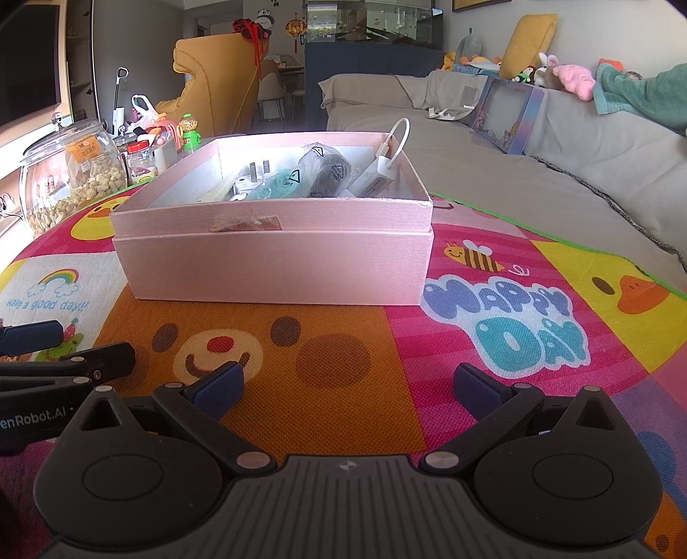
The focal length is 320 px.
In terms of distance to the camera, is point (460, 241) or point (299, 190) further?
point (460, 241)

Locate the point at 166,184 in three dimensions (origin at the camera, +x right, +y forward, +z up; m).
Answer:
(-0.146, 0.218, 0.085)

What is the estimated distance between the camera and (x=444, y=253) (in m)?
0.242

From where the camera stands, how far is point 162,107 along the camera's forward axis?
64.86 inches

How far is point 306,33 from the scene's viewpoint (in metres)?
1.672

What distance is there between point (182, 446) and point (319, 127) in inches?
88.04

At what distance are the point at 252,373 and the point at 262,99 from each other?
378.6cm

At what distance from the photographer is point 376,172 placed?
247 millimetres

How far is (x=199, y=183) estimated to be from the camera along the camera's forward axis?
272 mm

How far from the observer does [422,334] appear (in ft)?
0.577

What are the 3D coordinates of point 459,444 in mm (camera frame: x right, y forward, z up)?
(24, 60, -33)

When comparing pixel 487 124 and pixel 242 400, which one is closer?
pixel 242 400

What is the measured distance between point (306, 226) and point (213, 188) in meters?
0.194

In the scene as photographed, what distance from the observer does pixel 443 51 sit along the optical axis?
1.770 metres

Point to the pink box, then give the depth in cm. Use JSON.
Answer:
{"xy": [275, 267], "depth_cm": 17.6}

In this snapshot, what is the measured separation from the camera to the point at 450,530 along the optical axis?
0.123 feet

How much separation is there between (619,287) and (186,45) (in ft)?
6.840

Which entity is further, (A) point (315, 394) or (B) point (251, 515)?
(A) point (315, 394)

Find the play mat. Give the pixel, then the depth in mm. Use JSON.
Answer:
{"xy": [344, 344], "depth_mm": 170}
